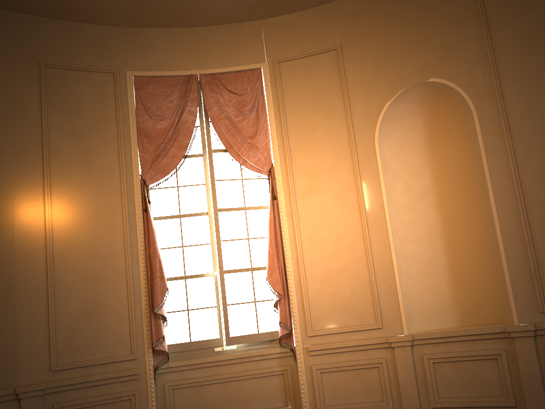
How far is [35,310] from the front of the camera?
439 cm

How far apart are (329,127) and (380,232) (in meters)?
1.17

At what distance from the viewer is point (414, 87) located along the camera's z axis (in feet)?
15.6

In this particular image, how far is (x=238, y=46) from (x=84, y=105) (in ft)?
5.42

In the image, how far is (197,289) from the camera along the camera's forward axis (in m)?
5.05

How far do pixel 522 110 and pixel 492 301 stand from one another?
1.68 meters

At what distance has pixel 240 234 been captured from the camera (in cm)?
513

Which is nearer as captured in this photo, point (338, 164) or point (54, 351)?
point (54, 351)

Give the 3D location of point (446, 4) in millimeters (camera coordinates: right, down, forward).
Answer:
(1583, -1814, 4621)

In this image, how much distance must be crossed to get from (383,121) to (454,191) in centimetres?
96

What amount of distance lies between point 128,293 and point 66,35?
8.45 feet

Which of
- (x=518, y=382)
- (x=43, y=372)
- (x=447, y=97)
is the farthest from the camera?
(x=447, y=97)

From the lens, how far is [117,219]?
4.85 meters

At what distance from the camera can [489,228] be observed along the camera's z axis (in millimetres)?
4461

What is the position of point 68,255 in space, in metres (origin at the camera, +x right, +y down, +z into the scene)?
(-1.81, 0.46, 4.62)

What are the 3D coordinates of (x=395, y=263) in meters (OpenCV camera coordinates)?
(1.12, 0.54, 4.57)

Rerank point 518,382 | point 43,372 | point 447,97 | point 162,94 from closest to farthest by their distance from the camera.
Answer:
1. point 518,382
2. point 43,372
3. point 447,97
4. point 162,94

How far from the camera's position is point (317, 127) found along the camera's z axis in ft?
16.7

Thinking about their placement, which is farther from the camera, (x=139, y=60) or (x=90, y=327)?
(x=139, y=60)

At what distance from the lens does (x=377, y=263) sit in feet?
15.2

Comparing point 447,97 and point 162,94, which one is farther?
point 162,94

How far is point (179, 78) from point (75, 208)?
1.67m

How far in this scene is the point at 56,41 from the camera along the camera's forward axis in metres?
5.06
